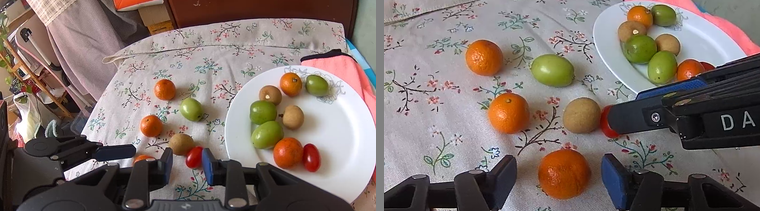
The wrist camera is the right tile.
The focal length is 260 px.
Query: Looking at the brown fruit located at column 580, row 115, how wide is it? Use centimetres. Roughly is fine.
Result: 3 cm
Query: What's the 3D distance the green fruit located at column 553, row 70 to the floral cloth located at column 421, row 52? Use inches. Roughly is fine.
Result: 5 in
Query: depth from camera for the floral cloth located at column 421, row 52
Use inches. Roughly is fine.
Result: 9 in
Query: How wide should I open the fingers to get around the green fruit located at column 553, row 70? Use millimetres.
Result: 37 mm
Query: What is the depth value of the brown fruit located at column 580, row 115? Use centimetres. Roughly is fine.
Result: 18 cm
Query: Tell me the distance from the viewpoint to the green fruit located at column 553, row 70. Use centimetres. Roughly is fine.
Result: 21 cm
